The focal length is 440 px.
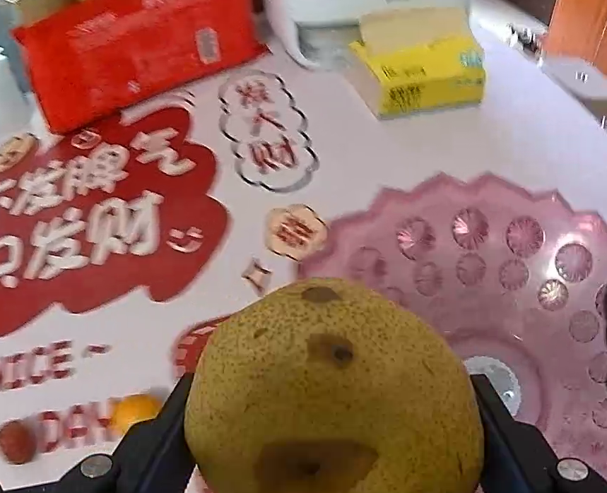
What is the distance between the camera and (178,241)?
1.169ft

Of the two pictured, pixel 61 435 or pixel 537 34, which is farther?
pixel 537 34

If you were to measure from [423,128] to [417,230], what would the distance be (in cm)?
18.8

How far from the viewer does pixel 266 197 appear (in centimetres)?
38.2

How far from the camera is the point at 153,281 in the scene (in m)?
0.334

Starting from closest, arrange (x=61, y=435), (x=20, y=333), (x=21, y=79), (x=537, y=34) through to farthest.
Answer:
(x=61, y=435) → (x=20, y=333) → (x=21, y=79) → (x=537, y=34)

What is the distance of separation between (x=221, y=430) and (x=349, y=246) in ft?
0.651

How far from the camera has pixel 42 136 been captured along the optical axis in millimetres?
476

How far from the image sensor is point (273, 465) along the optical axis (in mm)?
78

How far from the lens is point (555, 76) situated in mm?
1110

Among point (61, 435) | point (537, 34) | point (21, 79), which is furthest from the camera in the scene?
point (537, 34)

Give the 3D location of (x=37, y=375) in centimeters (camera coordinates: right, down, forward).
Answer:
(-21.2, 9.8, 28.5)

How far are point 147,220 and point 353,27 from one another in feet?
1.020

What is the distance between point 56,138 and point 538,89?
0.619m

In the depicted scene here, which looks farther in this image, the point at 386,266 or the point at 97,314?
the point at 97,314

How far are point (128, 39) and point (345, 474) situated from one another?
491 millimetres

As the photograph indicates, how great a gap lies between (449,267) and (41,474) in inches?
13.11

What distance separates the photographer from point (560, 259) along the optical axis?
0.916 feet

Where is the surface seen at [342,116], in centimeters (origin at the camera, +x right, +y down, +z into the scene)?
(4.0, -13.9, 45.0)

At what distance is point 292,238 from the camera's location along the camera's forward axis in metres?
0.353

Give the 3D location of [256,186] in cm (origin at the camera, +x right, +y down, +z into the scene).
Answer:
(-4.3, -5.5, 39.2)

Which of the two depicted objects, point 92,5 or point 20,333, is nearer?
point 20,333

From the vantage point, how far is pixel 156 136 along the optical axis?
17.61 inches
